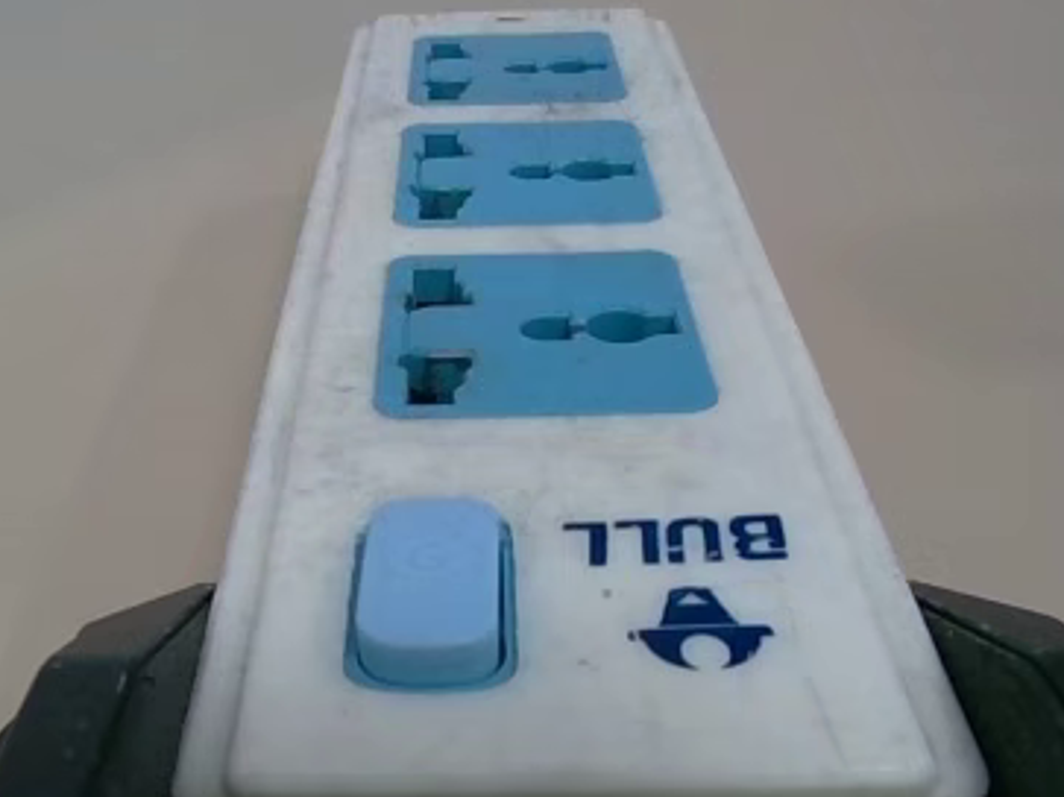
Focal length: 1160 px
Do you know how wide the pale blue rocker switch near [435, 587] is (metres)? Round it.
0.01 m
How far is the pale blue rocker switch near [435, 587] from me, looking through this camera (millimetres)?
84 mm
